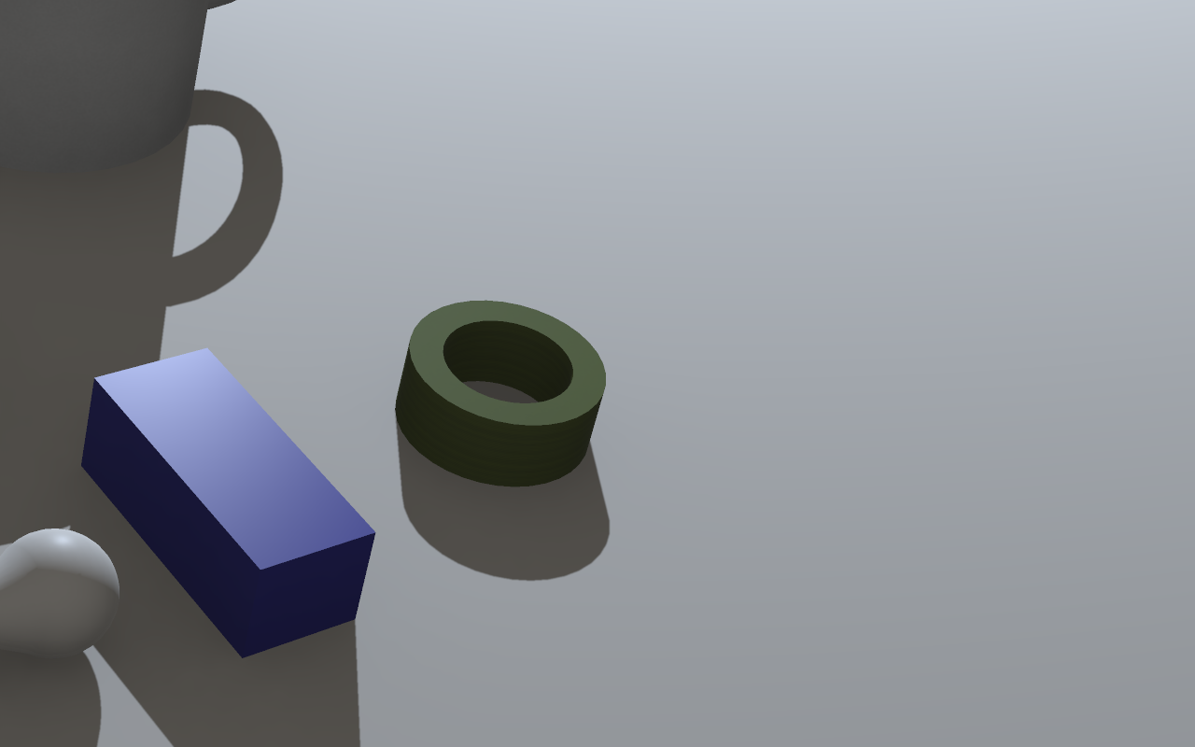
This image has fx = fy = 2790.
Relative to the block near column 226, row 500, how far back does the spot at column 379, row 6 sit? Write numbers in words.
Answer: Nine inches.
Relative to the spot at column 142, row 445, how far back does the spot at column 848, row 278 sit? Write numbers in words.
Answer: Six inches.
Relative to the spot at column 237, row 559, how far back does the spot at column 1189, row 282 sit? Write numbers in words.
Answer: Nine inches.
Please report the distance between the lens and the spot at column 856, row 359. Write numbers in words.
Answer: Twenty-nine inches.
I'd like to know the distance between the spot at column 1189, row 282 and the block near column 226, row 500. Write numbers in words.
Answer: Thirteen inches.
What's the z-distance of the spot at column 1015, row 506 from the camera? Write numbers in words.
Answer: Twenty-eight inches.
